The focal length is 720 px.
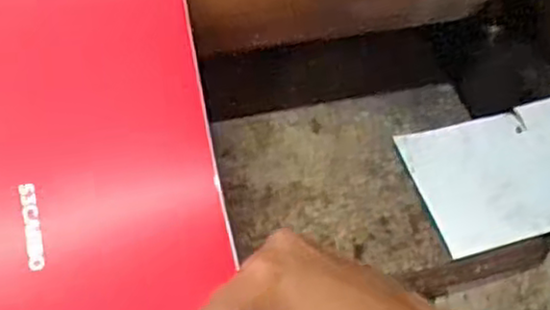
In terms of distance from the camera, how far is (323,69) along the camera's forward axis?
0.791m

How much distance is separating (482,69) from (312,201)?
0.258m

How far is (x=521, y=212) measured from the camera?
68.2 cm

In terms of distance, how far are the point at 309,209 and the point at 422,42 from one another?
0.240 metres

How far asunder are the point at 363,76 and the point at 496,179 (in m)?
0.189

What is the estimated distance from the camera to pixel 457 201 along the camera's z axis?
0.693m

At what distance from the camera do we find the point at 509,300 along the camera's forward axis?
708 millimetres

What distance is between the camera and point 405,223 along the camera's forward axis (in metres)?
0.688

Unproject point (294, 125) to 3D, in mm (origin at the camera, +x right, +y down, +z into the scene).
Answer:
(23, -32, 779)

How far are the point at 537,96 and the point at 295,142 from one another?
275mm

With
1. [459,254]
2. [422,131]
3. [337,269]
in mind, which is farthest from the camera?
[422,131]

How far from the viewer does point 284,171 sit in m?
0.733

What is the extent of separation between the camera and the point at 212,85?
0.769 metres

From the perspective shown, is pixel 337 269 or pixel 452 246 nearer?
pixel 337 269

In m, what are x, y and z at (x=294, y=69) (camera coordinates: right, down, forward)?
(0.023, -0.093, 0.785)

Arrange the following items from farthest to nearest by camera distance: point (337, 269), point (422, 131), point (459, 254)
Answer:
point (422, 131), point (459, 254), point (337, 269)

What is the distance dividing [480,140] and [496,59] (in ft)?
0.349

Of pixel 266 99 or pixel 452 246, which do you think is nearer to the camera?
pixel 452 246

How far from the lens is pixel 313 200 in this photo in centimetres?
70.9

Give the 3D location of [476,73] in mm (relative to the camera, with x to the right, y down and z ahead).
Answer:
(230, -92, 798)

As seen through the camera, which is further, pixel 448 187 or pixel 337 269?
pixel 448 187

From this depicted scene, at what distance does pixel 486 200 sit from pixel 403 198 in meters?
0.081

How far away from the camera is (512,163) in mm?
727
